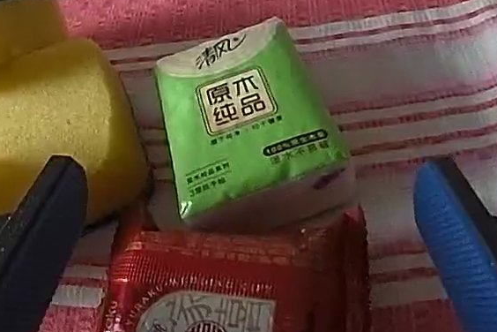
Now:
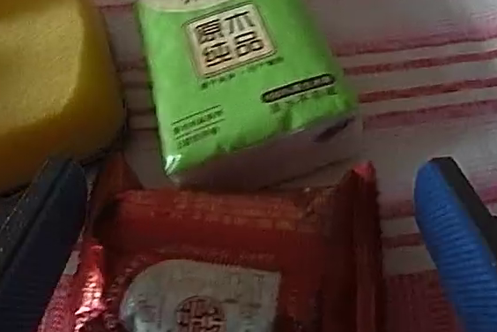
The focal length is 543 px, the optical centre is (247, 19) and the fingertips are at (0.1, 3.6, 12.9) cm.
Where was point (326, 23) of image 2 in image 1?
[326, 84]
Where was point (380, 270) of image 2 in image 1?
[367, 302]
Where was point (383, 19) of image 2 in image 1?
[379, 78]
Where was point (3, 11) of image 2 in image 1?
[33, 76]
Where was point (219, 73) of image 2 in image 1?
[227, 131]
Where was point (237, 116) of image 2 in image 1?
[242, 167]
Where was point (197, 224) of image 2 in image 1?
[205, 259]
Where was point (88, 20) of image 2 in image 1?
[110, 86]
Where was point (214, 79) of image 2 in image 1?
[222, 136]
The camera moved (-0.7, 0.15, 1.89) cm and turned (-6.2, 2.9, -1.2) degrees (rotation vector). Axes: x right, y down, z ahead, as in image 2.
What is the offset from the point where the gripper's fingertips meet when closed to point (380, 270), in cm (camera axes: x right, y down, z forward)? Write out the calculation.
Match in image 1: (367, 302)
Lens distortion: noticeable, but triangulation still works here
Corrected for the turn = (367, 302) rotated by (6.2, -2.9, 1.2) degrees = (328, 231)
Shift in x = 328 − 380 = -52 px
Pixels from centre = 328 − 247 = 81 px
Depth = (focal length × move right − pixels from centre × move ahead) ÷ shift = (543 × (-0.7) − 81 × 1.89) ÷ (-52) = (-380.1 − 153.09) ÷ (-52) = -533.19 ÷ (-52) = 10.3 cm
Right of the camera ≈ 2.8 cm
Down from the camera ≈ 5.3 cm
Offset = (right, down, depth) − fingertips = (2.8, 5.3, 10.3) − (0.1, 3.6, 12.9) = (2.7, 1.7, -2.6) cm
Is that point where the fingertips would close? maybe
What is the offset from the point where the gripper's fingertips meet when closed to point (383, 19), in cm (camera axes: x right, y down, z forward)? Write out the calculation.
Match in image 1: (379, 78)
Lens distortion: small
Corrected for the turn = (379, 78) rotated by (6.2, -2.9, 1.2) degrees = (349, 21)
Shift in x = 349 − 383 = -34 px
Pixels from centre = 349 − 247 = 102 px
Depth = (focal length × move right − pixels from centre × move ahead) ÷ shift = (543 × (-0.7) − 102 × 1.89) ÷ (-34) = (-380.1 − 192.78) ÷ (-34) = -572.88 ÷ (-34) = 16.8 cm
Right of the camera = (x − centre x) × depth ÷ focal length = (383 − 247) × 16.8 ÷ 543 = 4.2 cm
Down from the camera = (y − centre y) × depth ÷ focal length = (19 − 19) × 16.8 ÷ 543 = 0.0 cm
Offset = (right, down, depth) − fingertips = (4.2, 0.0, 16.8) − (0.1, 3.6, 12.9) = (4.1, -3.6, 3.9) cm
Is that point where the fingertips would close? no
